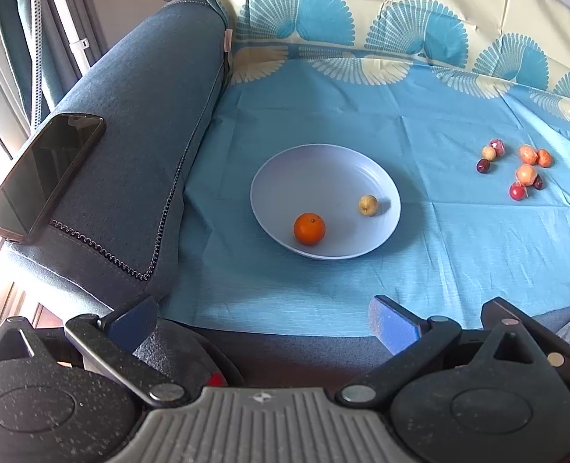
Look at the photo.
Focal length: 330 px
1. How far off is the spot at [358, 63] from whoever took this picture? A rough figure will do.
656 mm
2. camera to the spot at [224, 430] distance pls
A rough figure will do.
50 mm
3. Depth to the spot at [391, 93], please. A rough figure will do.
606 mm
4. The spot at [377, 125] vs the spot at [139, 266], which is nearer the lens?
the spot at [139, 266]
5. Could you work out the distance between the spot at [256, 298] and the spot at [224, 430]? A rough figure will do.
309 mm
